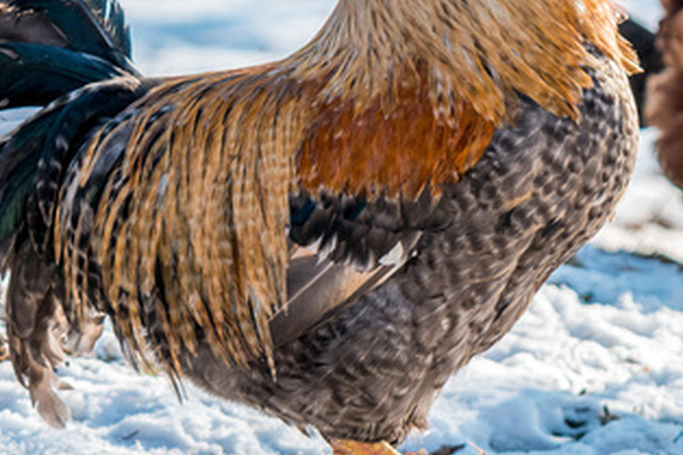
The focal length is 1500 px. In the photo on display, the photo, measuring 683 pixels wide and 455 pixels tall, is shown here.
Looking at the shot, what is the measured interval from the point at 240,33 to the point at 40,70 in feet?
15.8

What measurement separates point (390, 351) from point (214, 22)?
5930mm

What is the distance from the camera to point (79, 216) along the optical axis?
395 centimetres

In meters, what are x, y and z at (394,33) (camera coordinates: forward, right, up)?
(3.57, 0.13, 0.47)

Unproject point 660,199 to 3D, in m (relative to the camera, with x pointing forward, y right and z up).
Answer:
(7.93, 1.70, 0.15)

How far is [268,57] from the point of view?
27.6ft

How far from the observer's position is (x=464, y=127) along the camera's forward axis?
341cm

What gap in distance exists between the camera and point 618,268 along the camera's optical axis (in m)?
6.32

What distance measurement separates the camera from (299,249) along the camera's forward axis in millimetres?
3584

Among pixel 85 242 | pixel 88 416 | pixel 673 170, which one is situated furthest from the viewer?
pixel 673 170

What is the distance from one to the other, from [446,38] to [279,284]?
0.71 meters

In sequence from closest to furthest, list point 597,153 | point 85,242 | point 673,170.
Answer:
point 597,153 → point 85,242 → point 673,170

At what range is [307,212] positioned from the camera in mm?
3570

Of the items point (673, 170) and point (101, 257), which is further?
point (673, 170)

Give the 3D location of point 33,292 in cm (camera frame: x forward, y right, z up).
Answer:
(410, -83, -17)

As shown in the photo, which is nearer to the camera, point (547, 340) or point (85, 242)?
point (85, 242)

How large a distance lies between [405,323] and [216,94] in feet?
2.85

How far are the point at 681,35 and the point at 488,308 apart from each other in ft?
10.5

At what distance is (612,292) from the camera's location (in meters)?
6.02

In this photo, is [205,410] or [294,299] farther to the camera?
[205,410]

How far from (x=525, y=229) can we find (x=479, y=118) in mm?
284

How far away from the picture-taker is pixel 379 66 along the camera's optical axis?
11.8 feet

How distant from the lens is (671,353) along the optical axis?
551 centimetres
